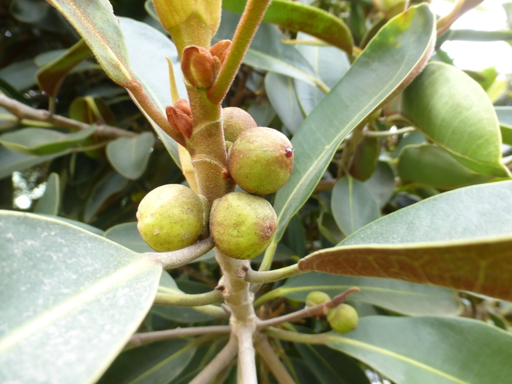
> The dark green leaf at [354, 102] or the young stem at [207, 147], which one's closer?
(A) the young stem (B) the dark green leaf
A
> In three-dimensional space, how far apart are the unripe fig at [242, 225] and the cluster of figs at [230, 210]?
0.5 cm
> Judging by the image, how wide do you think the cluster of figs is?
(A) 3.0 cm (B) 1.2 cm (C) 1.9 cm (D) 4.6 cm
D
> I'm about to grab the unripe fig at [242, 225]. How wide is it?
1.8 cm
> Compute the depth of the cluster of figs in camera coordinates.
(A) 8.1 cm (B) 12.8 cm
B
